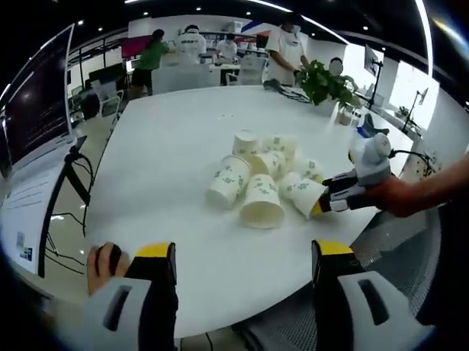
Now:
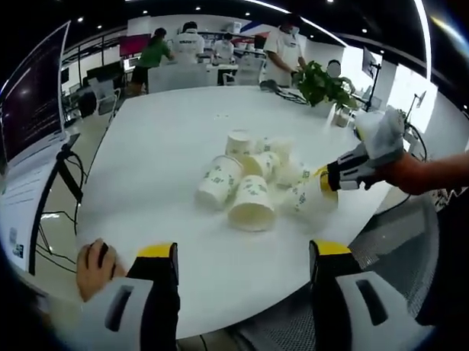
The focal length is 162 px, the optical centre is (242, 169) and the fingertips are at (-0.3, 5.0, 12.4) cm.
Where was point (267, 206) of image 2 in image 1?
[278, 204]
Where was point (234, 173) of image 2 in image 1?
[243, 173]
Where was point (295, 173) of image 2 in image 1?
[301, 170]
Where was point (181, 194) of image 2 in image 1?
[188, 195]
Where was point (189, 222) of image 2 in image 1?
[198, 222]
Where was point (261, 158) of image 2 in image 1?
[267, 157]
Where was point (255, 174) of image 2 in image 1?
[263, 173]
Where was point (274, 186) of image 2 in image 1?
[281, 183]
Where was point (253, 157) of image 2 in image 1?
[260, 156]
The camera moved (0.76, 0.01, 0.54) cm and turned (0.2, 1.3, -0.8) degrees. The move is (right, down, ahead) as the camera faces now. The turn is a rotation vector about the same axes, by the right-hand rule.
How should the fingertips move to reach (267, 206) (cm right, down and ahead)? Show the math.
Same point in image 1: (278, 204)
Lens distortion: small
With the camera's turn undone = (278, 204) rotated by (-0.2, -1.3, 0.8) degrees = (274, 205)
Disparity in x = 274 - 267 = 7 px, too small to triangulate
Depth by eye ≈ 23.8 cm
Right of the camera ≈ 3.8 cm
Down from the camera ≈ 5.6 cm
From the fingertips = (right, down, depth) - fingertips = (3.8, 5.6, 23.8) - (-0.3, 5.0, 12.4) = (4.1, 0.6, 11.4) cm
If I closed now, would that point be between the fingertips? no
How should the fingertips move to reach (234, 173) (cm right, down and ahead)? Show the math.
Same point in image 1: (243, 173)
Lens distortion: small
With the camera's turn undone = (243, 173) rotated by (-0.2, -1.3, 0.8) degrees = (239, 174)
Disparity in x = 239 - 234 = 5 px, too small to triangulate
Depth by eye ≈ 29.0 cm
Right of the camera = (x - centre x) · depth / focal length = (234 - 242) · 29.0 / 162 = -1.4 cm
Down from the camera = (y - centre y) · depth / focal length = (173 - 169) · 29.0 / 162 = 0.7 cm
From the fingertips = (right, down, depth) - fingertips = (-1.4, 0.7, 29.0) - (-0.3, 5.0, 12.4) = (-1.1, -4.3, 16.6) cm
If I closed now, would that point be between the fingertips? no
